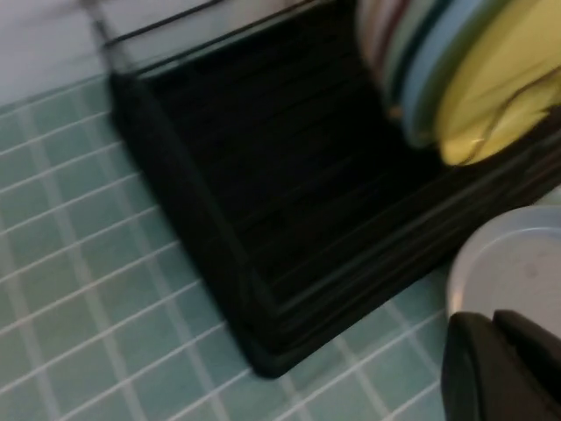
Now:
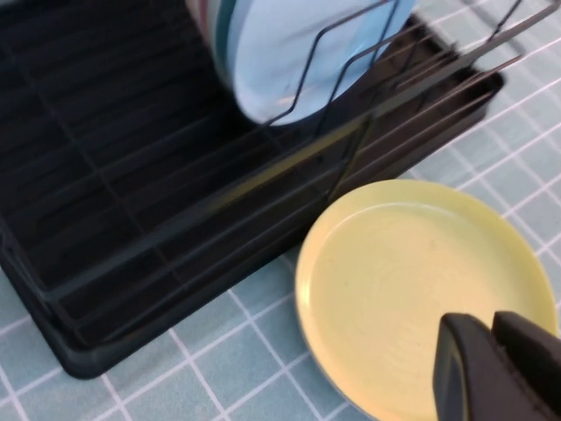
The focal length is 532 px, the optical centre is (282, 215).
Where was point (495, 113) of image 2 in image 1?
out of view
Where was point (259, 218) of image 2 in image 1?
[411, 239]
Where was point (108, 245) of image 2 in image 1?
[279, 263]
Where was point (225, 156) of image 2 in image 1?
[374, 180]
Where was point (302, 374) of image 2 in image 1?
hidden
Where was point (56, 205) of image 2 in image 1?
[235, 228]
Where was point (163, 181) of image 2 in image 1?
[321, 205]
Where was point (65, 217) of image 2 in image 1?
[243, 238]
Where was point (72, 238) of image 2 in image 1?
[250, 256]
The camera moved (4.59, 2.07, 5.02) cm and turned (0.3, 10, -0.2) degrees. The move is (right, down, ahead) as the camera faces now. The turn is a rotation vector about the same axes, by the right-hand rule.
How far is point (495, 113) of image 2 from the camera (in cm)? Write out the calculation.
Same point in image 1: out of view, so can't triangulate
Estimated depth ≈ 55.5 cm
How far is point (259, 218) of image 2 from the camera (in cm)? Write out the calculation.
Same point in image 1: (411, 239)
Lens distortion: small
Without the rotation = (411, 239) rotated by (-0.3, -10, 0.2) degrees = (316, 241)
Parallax in x = 316 − 259 = 57 px
Pixels from centre = 316 − 282 = 34 px
Depth = (focal length × move right − pixels from centre × move ahead) / parallax = (532 × 4.59 − 34 × 5.02) / 57 = (2441.88 − 170.68) / 57 = 2271.2 / 57 = 39.8 cm
